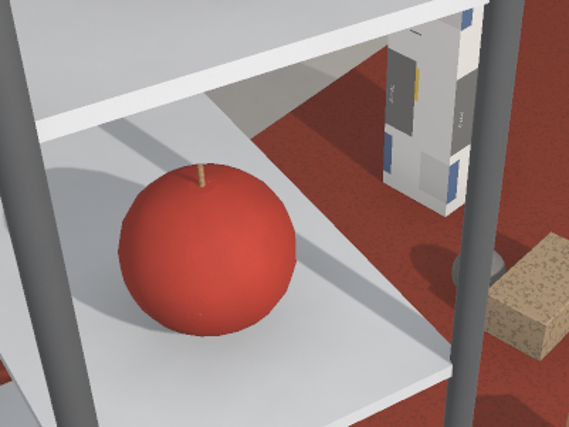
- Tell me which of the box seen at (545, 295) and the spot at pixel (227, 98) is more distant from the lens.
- The more distant is the spot at pixel (227, 98).
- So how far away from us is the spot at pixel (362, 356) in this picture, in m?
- Maybe 0.510 m.
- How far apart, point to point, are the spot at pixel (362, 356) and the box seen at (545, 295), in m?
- Close to 0.299 m.
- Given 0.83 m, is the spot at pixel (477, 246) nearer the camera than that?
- yep
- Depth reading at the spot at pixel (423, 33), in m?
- I'd estimate 0.822 m.
